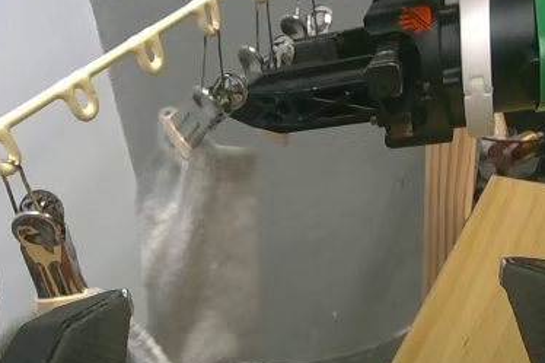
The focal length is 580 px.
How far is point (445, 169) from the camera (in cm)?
54.8
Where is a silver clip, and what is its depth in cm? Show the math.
Pixel: (38, 226)
Edge pixels: (22, 251), (70, 237)
Apparent size = sqrt((70 - 22)^2 + (251 - 237)^2) = 50 px
Actual size ≈ 1.6 cm
Distance from the camera = focal length * actual size / apparent size = 580 * 1.6 / 50 = 18.6 cm
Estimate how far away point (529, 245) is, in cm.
50.9
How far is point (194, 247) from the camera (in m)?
0.297
